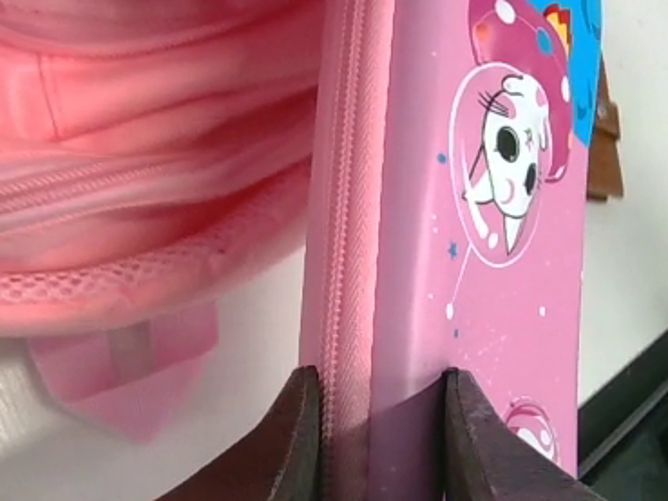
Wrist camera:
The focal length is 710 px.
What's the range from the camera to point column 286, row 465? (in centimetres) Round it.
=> 9 centimetres.
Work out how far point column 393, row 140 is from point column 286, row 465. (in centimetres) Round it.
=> 6 centimetres.
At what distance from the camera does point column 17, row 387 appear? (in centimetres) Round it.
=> 23 centimetres.
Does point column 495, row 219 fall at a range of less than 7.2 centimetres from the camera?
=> No.
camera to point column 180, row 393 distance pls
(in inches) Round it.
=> 10 inches.
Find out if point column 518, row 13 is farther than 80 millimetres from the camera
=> Yes.
